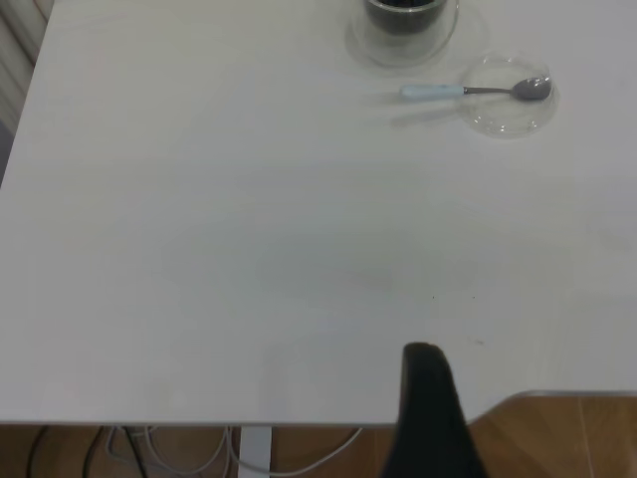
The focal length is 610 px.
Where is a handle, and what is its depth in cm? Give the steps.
Location: (410, 92)
Edge pixels: (400, 93), (464, 93)
Size in the image = 464 - 400 = 64 px
Physical size ≈ 5.8 cm
Depth = focal length · physical size / size in the image = 610 · 5.8 / 64 = 55.3 cm
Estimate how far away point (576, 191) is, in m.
0.515
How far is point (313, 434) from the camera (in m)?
1.129
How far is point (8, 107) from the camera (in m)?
0.651
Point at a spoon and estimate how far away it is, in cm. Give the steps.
Location: (531, 89)
Edge pixels: (402, 96), (551, 88)
Size in the image = √((551 - 402)² + (96 - 88)²) = 149 px
Physical size ≈ 13.4 cm
Depth = focal length · physical size / size in the image = 610 · 13.4 / 149 = 54.9 cm
